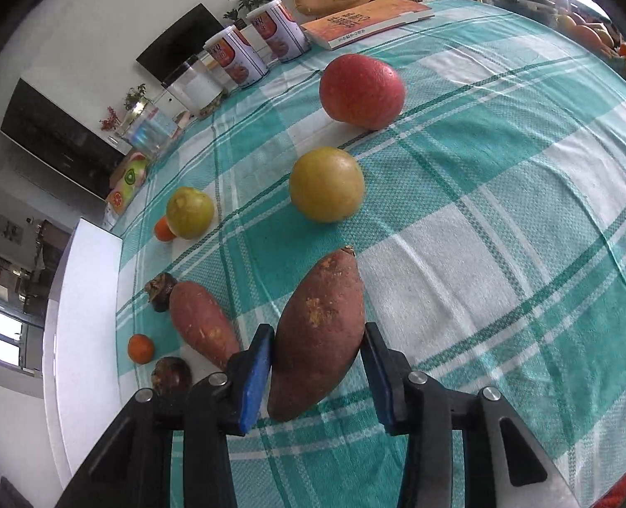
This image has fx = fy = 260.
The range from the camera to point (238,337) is 173 mm.
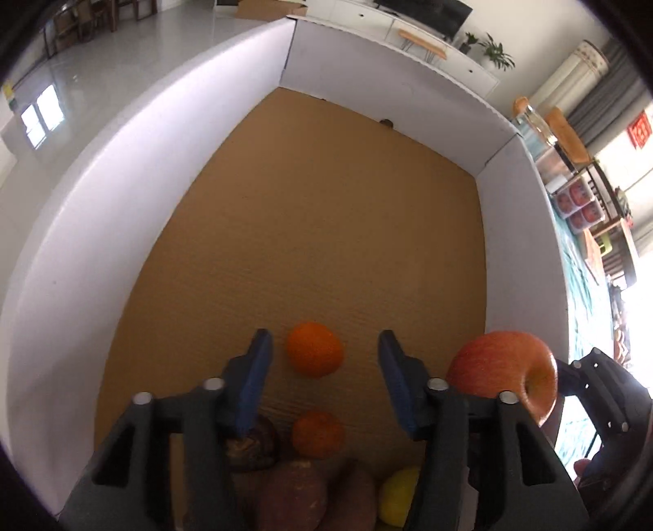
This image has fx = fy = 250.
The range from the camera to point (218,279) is 136 mm.
